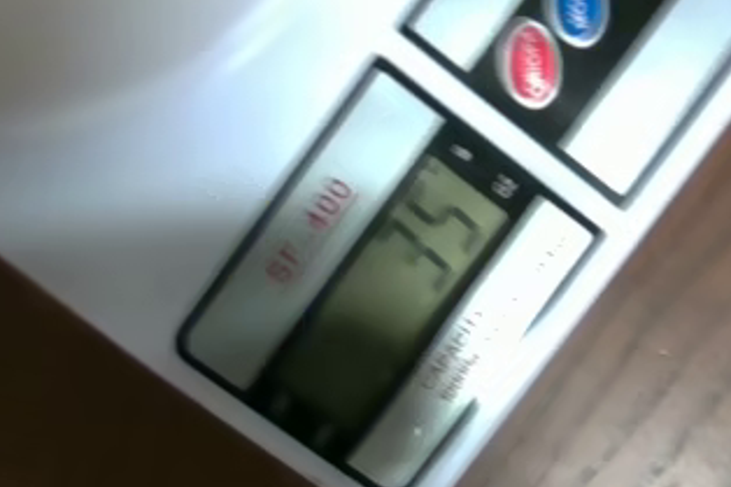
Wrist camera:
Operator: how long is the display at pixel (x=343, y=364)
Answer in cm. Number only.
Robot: 5.2
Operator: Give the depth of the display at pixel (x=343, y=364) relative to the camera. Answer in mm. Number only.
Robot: 146
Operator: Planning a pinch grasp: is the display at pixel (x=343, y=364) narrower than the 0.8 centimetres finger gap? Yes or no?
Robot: no
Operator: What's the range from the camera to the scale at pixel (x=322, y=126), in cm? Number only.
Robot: 14.1
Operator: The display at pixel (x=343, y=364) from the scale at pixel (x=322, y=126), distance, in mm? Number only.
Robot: 45
